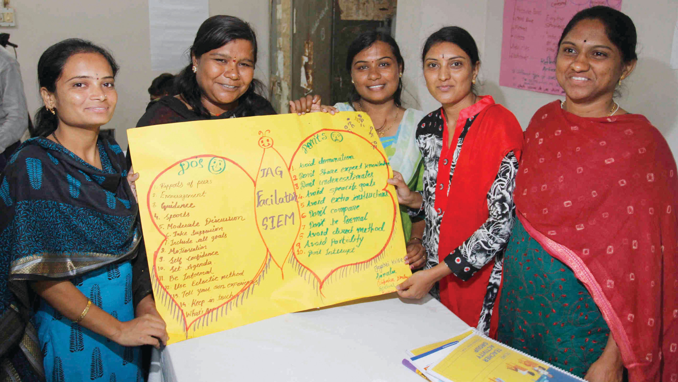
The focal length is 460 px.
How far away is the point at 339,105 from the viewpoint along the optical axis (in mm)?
1972

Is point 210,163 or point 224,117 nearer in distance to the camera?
point 210,163

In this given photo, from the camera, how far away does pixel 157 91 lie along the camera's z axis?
349 cm

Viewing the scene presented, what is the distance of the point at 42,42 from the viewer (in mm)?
3984

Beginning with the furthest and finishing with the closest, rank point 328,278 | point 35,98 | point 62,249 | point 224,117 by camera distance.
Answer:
point 35,98, point 224,117, point 328,278, point 62,249

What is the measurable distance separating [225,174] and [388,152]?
2.49 ft

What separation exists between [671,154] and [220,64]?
1426 mm

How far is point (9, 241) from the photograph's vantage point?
3.89 ft

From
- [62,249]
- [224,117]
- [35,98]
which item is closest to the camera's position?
[62,249]

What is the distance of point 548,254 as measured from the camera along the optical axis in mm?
1375

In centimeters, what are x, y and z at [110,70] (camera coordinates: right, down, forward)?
(-67, -35, 134)

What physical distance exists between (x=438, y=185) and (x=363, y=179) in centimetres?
30

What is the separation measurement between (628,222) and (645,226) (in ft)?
0.13

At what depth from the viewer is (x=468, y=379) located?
3.54 ft

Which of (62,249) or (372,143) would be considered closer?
(62,249)

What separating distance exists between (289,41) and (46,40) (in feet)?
6.92

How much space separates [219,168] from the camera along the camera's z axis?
4.22ft

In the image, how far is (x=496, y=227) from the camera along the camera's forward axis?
1.45 m

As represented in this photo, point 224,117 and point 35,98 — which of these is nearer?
point 224,117

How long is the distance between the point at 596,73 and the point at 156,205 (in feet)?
4.19

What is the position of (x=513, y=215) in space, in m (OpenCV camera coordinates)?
(0.58, 0.08, 1.51)

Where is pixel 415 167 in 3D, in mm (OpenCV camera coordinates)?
(300, -94, 1810)

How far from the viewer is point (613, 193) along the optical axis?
1.27m
